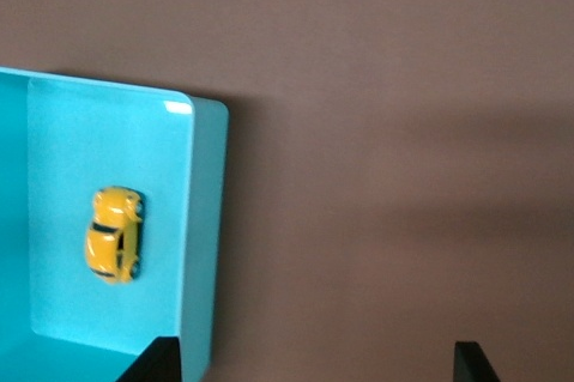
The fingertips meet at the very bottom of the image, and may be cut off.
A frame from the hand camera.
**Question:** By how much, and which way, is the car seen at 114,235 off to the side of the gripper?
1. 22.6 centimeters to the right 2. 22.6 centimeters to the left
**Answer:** 2. 22.6 centimeters to the left

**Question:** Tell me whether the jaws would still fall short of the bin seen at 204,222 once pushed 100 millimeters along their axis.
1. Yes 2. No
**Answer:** 1. Yes

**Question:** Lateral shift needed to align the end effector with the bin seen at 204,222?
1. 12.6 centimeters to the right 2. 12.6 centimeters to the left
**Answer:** 2. 12.6 centimeters to the left

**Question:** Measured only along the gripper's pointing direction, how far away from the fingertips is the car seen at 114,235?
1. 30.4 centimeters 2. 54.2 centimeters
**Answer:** 1. 30.4 centimeters

